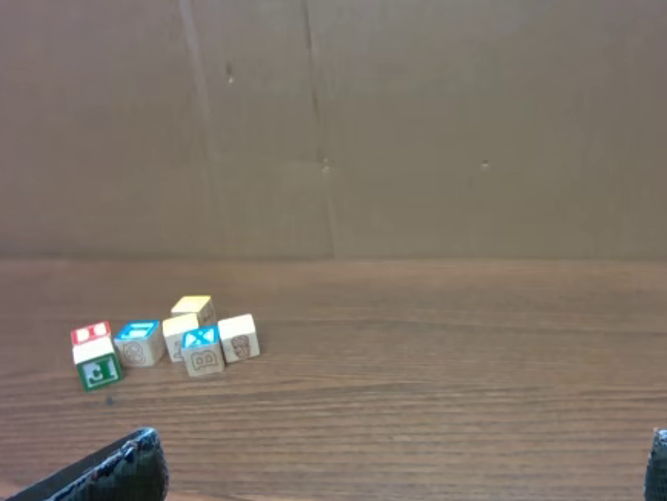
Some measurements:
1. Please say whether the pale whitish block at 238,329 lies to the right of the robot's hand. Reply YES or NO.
NO
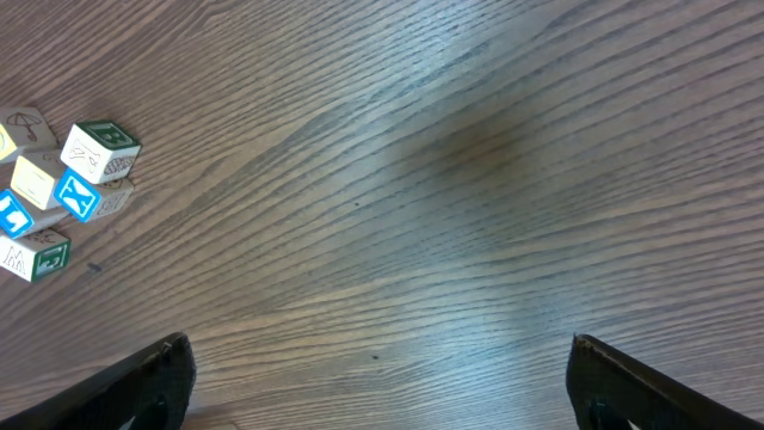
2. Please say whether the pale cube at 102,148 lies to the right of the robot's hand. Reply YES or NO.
NO
